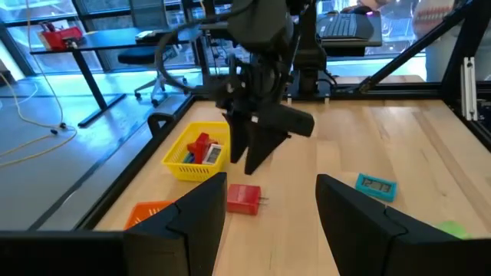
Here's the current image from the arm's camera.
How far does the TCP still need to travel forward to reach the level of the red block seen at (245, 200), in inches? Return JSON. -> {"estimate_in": 10.3}
